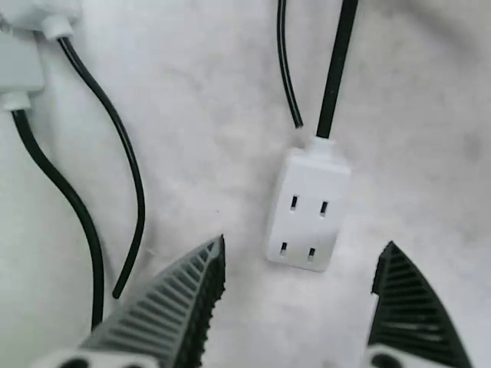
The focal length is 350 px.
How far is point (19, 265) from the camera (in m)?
0.196
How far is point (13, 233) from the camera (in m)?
0.190
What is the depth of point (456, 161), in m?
0.148
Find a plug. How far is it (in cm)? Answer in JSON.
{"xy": [312, 188], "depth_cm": 14.4}
